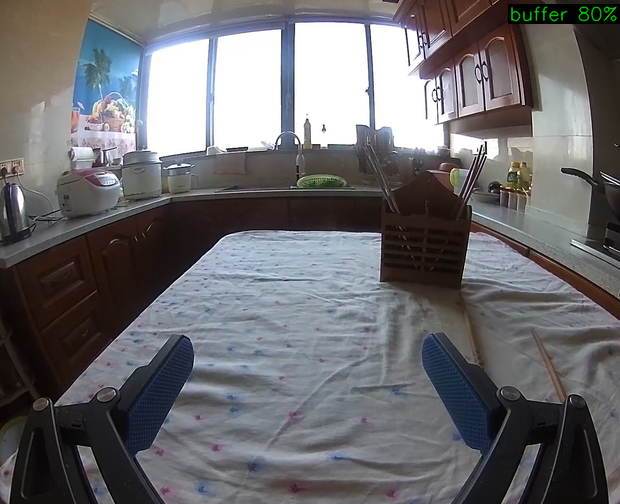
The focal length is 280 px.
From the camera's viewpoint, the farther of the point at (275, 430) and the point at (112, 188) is the point at (112, 188).
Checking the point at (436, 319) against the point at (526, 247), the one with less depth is the point at (436, 319).
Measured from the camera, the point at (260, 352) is 0.267 m away.
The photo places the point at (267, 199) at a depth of 1.487 m.
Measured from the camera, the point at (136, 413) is 0.053 m away.
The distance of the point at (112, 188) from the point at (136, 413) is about 1.300 m.
